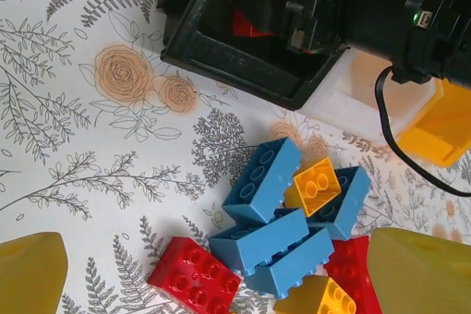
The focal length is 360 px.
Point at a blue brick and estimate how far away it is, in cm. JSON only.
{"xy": [251, 202], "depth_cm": 23.0}
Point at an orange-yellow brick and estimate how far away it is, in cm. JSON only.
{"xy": [315, 187], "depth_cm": 28.2}
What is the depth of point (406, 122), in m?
0.325
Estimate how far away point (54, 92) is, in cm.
20.7
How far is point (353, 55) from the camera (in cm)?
25.7
